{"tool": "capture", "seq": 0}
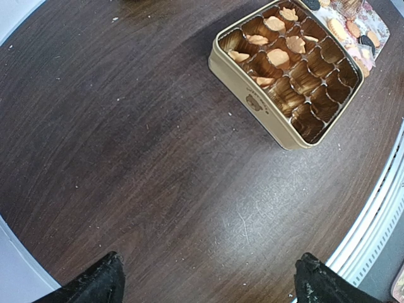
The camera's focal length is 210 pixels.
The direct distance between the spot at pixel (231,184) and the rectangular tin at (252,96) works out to twelve centimetres.
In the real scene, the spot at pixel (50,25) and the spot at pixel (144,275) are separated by forty-three centimetres, point to point.
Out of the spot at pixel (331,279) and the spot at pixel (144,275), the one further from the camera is the spot at pixel (144,275).
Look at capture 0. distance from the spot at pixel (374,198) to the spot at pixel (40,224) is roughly fifty-seven centimetres
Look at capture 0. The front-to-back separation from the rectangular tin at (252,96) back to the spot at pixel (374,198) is six centimetres.
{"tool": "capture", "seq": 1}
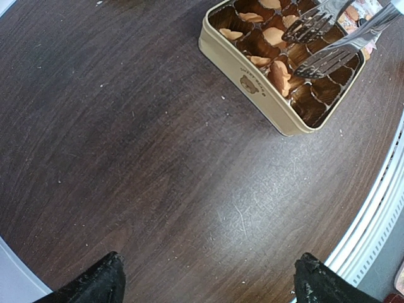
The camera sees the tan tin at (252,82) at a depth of twenty-two centimetres.
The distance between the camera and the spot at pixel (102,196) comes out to twenty-three centimetres.
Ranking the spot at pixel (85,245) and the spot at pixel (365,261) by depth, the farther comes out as the spot at pixel (365,261).
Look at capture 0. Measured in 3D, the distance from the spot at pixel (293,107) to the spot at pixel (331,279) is twenty-three centimetres.
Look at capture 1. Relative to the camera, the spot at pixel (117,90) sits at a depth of twenty-three centimetres.
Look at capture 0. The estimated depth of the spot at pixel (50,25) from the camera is twenty-five centimetres.
